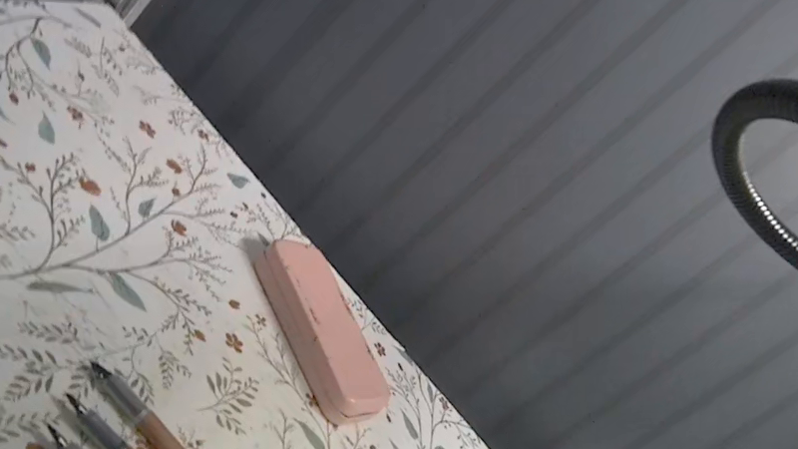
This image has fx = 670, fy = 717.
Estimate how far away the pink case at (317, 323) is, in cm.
55.9
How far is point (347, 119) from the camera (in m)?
0.724
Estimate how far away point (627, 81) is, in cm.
66.9
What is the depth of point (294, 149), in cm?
74.2
